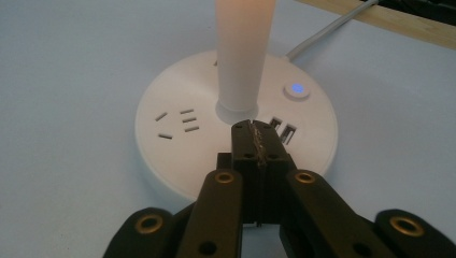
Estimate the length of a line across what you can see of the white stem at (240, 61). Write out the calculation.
Actual size ≈ 2.1 cm
Opposite edges: (216, 61), (264, 62)
Size in pixels = √((264 - 216)² + (62 - 61)²) = 48 px
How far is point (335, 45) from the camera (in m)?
0.226
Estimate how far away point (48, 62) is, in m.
0.199
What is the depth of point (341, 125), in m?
0.170
